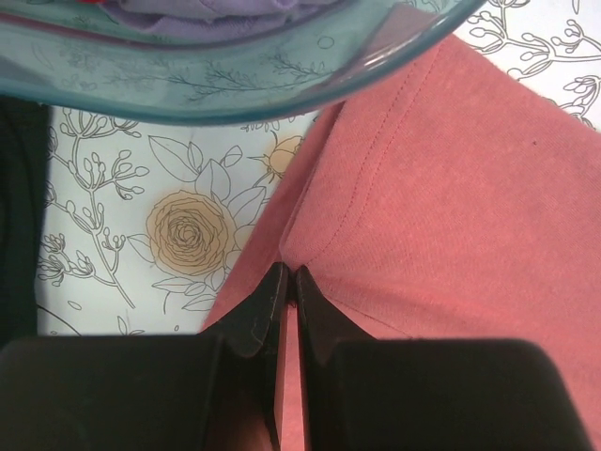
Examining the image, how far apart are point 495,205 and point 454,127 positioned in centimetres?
3.7

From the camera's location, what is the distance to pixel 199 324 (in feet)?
0.570

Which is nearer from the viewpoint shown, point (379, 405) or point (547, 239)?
point (379, 405)

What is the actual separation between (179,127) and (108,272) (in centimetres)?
7.5

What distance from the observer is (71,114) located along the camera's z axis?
0.496ft

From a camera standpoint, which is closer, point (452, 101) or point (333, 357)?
point (333, 357)

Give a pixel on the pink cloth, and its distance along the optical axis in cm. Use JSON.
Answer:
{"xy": [441, 188], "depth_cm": 14.2}

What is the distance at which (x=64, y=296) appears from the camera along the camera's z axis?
0.173 meters

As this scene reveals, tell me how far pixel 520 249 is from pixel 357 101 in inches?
3.69

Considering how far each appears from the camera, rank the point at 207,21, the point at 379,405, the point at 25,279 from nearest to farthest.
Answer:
the point at 379,405 → the point at 207,21 → the point at 25,279

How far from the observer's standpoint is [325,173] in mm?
138

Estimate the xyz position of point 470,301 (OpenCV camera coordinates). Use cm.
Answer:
(7.7, 3.1, 16.0)

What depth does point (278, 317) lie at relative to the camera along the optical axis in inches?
3.63

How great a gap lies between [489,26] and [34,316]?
22.9 centimetres

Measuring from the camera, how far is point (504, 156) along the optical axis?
0.464 feet

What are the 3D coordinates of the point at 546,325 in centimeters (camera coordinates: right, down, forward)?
(11.7, 4.5, 16.8)

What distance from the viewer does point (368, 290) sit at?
0.154 m

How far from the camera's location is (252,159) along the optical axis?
0.153 metres
